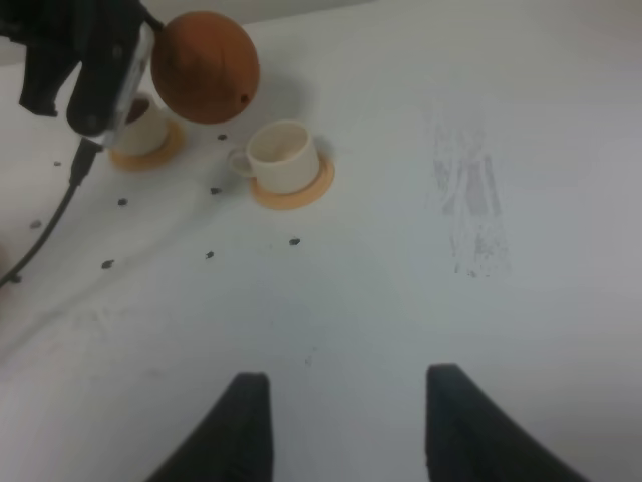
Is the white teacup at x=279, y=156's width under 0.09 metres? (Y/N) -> Y
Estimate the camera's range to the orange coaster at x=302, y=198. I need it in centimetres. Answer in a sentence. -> From where the picture was taken, the orange coaster at x=302, y=198 is about 50.1 centimetres away.
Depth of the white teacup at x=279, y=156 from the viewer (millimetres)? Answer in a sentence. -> From where the picture was taken, the white teacup at x=279, y=156 is about 521 millimetres away.
